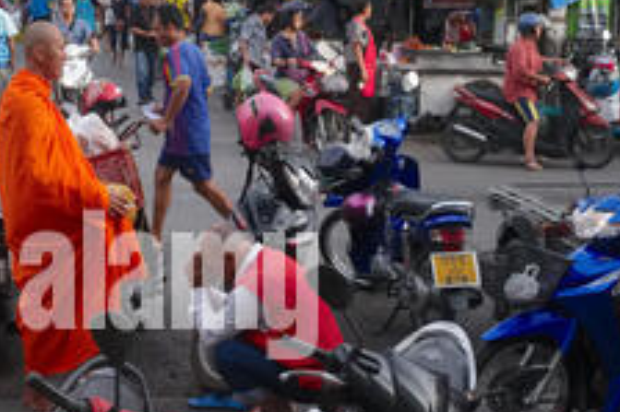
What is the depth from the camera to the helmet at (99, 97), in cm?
707.6
